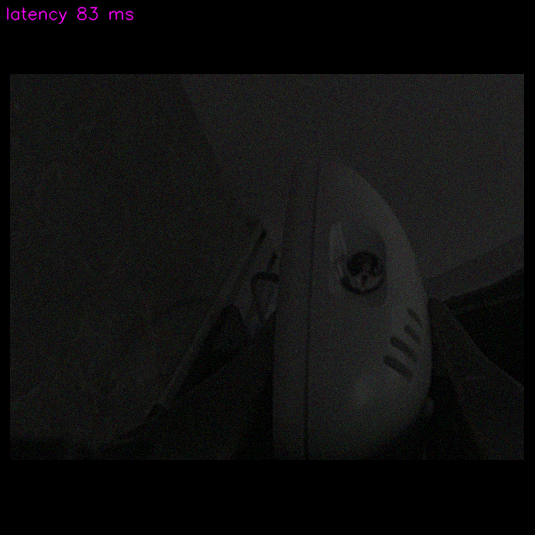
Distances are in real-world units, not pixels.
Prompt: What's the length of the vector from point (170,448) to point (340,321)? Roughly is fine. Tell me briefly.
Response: Around 2 cm, point to point.

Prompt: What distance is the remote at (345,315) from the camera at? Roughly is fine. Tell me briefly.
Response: It's about 8 cm away.

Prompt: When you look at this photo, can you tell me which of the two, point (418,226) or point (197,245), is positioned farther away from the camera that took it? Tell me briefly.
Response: Point (418,226) lies farther out.

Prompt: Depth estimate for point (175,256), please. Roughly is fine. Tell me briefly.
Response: Somewhere near 57 cm.

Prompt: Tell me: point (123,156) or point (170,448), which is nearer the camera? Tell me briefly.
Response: point (170,448)

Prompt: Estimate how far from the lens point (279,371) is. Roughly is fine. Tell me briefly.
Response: Depth: 8 cm.

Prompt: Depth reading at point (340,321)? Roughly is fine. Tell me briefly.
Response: Close to 8 cm.

